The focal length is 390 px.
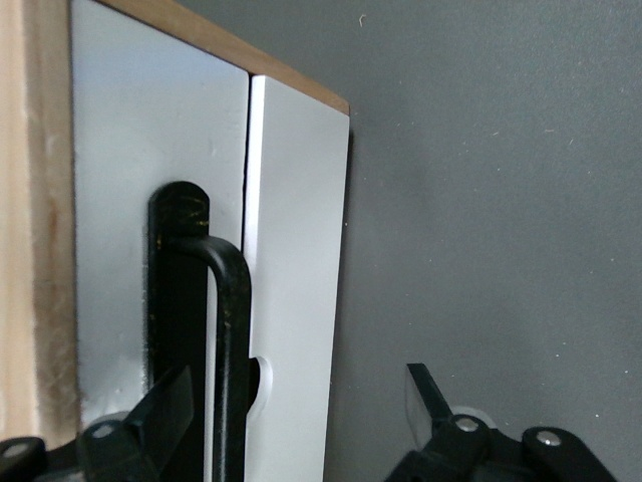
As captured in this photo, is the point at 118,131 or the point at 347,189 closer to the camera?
the point at 118,131

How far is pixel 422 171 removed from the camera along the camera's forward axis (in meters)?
0.267

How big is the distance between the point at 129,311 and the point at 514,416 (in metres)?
0.244

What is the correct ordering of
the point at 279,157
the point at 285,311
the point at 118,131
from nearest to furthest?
1. the point at 118,131
2. the point at 279,157
3. the point at 285,311

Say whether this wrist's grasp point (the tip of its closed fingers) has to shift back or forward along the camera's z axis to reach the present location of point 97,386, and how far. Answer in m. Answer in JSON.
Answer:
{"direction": "back", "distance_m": 0.032}

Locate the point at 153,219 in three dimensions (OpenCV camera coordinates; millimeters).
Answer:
(-63, -10, 144)

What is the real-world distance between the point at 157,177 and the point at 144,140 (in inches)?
0.56

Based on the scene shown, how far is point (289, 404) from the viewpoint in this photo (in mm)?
248

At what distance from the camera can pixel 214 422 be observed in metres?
0.149

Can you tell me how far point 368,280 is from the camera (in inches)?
11.50

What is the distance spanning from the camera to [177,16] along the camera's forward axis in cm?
14.3

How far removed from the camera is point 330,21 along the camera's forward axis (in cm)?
28.7

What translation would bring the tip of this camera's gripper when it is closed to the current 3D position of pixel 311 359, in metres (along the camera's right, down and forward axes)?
(0.002, 0.017, 0.105)

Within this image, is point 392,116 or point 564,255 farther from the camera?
point 392,116

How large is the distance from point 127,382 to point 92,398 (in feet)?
0.045

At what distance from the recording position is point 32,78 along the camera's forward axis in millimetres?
105

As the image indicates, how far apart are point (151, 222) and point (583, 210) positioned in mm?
233

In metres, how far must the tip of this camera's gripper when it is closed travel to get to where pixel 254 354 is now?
0.047

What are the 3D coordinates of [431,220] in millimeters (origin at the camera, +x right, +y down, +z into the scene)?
(74, -17, 268)

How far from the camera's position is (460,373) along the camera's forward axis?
0.268 meters

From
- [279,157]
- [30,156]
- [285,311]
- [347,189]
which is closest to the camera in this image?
[30,156]

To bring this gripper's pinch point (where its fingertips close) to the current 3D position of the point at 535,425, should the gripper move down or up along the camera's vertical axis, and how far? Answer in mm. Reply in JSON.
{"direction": "down", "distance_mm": 55}

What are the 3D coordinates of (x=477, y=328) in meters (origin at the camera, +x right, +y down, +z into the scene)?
(0.103, 0.056, 0.261)

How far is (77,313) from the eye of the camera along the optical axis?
0.404ft

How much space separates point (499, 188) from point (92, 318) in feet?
0.757

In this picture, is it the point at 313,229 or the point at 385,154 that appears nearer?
the point at 313,229

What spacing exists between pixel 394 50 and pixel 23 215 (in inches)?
9.59
